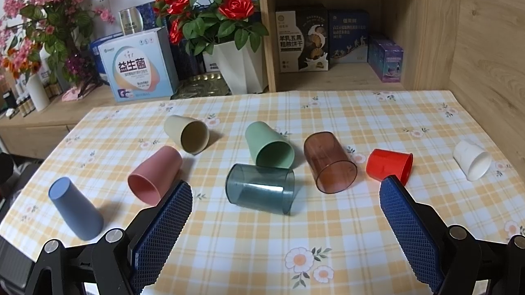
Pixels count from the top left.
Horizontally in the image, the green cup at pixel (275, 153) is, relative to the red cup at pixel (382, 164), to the left.
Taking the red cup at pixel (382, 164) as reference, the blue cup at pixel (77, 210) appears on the left side in the photo.
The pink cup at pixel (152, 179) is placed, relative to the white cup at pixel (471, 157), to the left in this shot.
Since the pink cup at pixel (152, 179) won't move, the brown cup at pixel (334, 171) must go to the left in the image to meet it.
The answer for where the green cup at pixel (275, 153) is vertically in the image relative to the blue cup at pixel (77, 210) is up.
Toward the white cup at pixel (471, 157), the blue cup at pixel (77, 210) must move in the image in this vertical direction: up.
